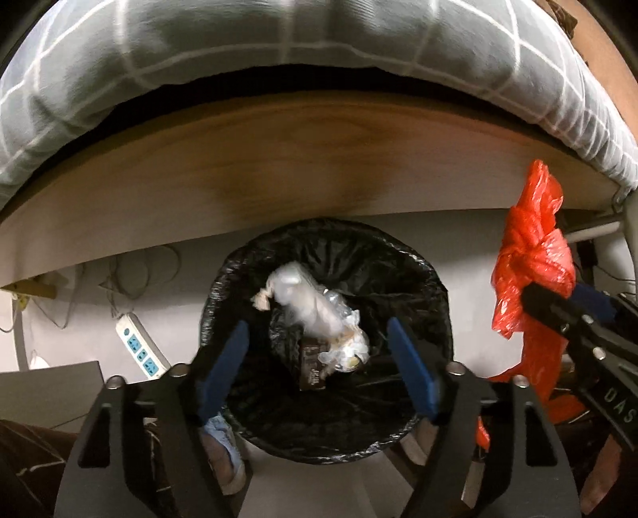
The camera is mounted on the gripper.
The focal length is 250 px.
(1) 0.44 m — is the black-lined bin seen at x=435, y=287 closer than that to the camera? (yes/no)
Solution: Yes
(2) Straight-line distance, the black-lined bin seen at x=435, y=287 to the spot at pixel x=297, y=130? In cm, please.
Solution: 21.6 cm
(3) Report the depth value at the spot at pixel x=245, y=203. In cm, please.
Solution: 19.7 cm
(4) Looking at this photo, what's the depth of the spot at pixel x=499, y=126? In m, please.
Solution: 0.115 m
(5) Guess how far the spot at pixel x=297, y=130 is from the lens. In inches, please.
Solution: 4.7 in
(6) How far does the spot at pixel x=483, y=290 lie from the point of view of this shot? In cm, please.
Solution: 53.2 cm
